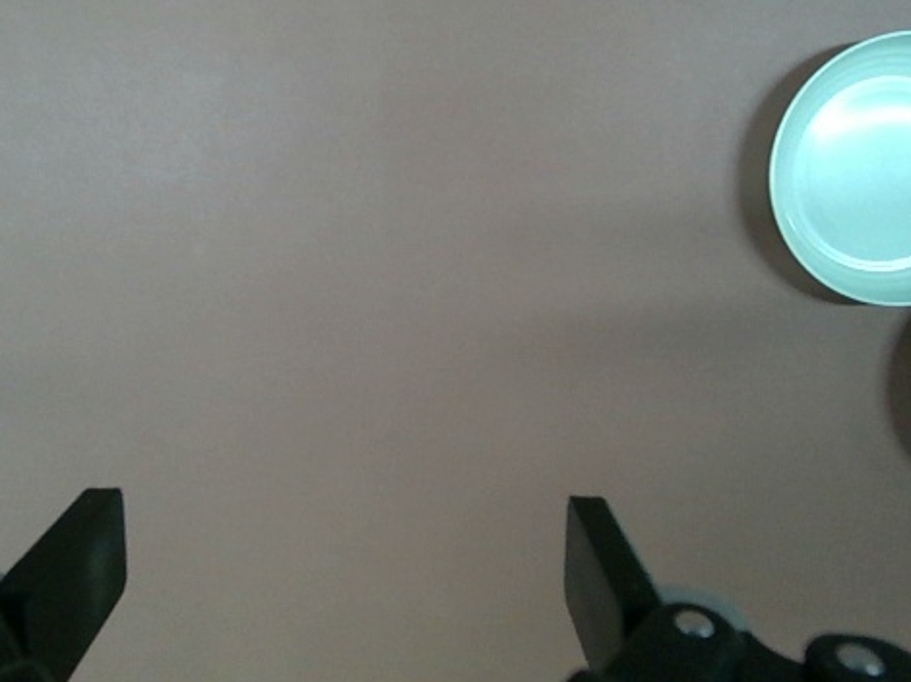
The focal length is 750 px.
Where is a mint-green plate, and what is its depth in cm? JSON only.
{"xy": [888, 154], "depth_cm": 55.6}
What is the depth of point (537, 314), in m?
0.580
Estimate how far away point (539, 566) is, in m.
0.605
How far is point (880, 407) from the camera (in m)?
0.584
